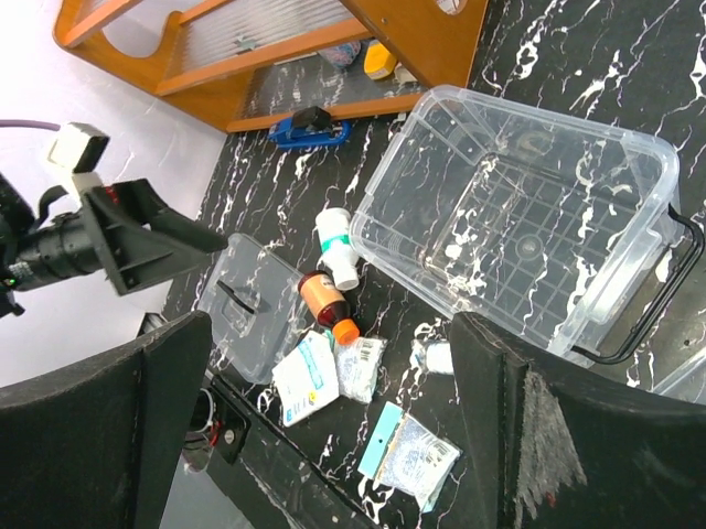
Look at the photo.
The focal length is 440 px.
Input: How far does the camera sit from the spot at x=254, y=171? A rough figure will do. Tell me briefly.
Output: Depth: 757 millimeters.
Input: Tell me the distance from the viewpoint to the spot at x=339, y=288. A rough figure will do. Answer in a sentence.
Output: Its depth is about 529 millimeters.
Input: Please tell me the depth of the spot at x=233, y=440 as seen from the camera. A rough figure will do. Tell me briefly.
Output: Approximately 624 millimeters.
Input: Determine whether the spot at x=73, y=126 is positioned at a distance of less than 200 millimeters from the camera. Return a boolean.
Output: false
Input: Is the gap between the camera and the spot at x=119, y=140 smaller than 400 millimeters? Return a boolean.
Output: false
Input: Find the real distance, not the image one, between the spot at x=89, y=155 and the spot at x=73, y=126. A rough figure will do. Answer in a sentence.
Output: They're about 28 millimeters apart.
